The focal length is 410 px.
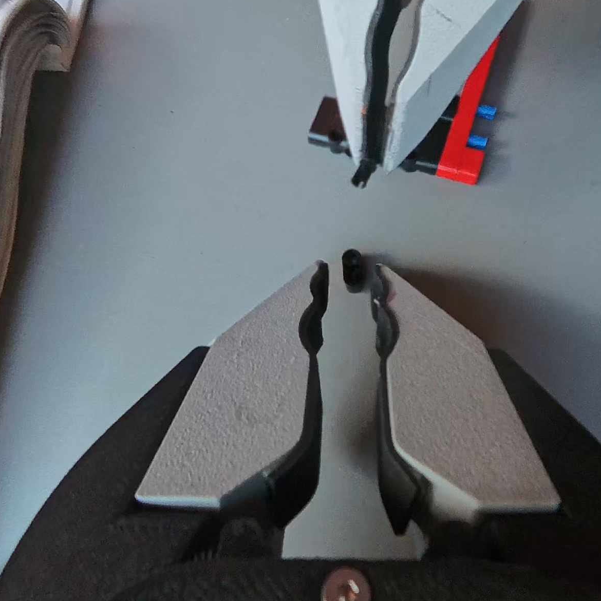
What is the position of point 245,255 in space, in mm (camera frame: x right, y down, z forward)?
(-21, -18, 172)

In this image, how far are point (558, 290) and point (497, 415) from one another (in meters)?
0.10

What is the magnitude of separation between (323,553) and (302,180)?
14.1 centimetres

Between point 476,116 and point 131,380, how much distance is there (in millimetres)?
177

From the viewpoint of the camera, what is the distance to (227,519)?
2.53 inches

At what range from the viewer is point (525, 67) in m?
0.18

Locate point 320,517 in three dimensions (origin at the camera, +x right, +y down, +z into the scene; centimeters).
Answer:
(0.8, 7.3, 13.8)

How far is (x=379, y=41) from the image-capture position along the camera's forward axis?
0.367ft

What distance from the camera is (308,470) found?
2.93 inches

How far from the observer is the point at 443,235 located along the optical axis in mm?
161

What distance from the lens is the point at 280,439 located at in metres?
0.07

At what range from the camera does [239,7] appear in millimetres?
212

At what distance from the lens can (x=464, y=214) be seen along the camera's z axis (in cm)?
16.2

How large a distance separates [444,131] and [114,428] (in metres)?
0.16

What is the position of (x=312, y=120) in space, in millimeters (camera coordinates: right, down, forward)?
(7, -80, 186)

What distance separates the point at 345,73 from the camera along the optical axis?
0.12 m
